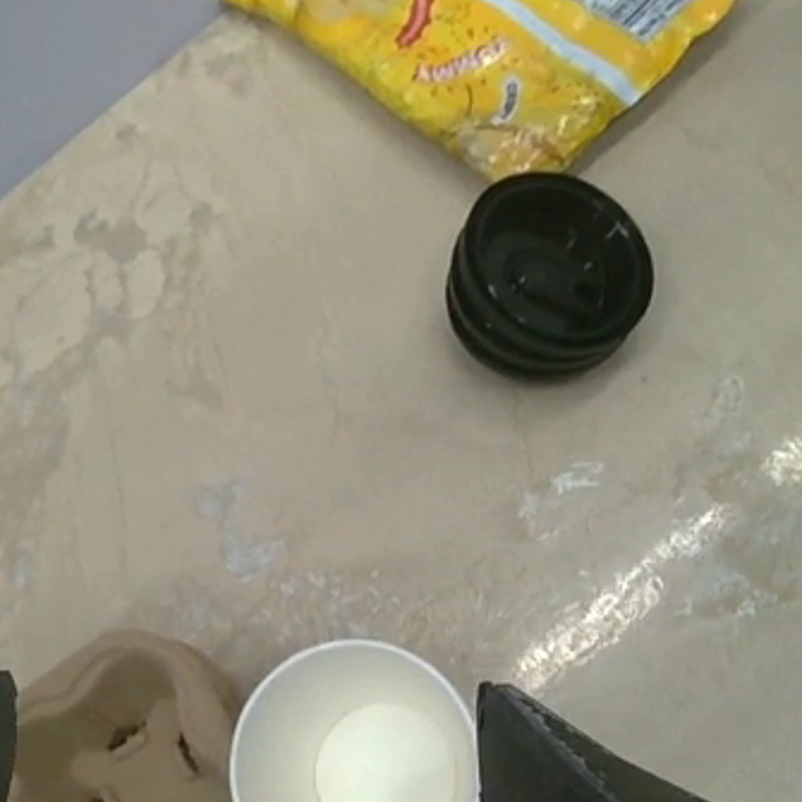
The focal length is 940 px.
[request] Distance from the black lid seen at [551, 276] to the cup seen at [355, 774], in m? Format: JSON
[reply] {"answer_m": 0.243}
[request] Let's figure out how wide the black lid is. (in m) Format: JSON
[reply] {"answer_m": 0.091}
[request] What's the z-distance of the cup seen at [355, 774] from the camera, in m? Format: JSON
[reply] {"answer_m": 0.400}
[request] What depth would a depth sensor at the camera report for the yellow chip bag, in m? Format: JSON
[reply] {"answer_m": 0.475}
